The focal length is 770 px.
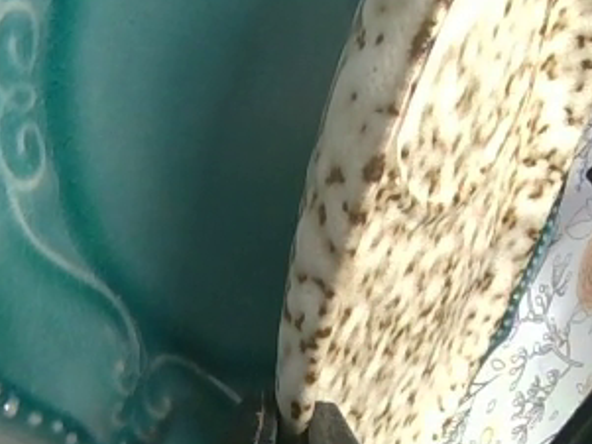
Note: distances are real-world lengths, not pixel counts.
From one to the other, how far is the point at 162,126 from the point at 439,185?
5.5 centimetres

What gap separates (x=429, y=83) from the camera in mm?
134

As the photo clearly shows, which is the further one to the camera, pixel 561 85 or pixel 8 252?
pixel 561 85

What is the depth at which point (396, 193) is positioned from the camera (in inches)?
5.44

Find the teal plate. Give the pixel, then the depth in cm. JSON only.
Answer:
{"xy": [99, 140], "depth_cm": 14.4}

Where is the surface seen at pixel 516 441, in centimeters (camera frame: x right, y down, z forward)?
(9.3, 9.2, 31.6)

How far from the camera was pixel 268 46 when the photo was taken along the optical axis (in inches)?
6.69

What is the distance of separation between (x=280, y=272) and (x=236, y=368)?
0.025 m

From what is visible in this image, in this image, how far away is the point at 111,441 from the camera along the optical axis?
0.141 meters

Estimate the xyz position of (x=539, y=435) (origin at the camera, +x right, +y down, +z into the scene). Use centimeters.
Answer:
(10.8, 9.4, 33.1)

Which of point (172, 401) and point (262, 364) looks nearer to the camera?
point (172, 401)

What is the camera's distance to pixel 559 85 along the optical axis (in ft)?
0.609

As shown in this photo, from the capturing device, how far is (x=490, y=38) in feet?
0.485

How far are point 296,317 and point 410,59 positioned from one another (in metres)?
0.042

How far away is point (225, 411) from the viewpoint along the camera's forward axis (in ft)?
0.551

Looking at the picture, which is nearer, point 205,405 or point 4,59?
point 4,59

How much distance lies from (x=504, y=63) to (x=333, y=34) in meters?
0.043

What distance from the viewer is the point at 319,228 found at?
4.45 inches
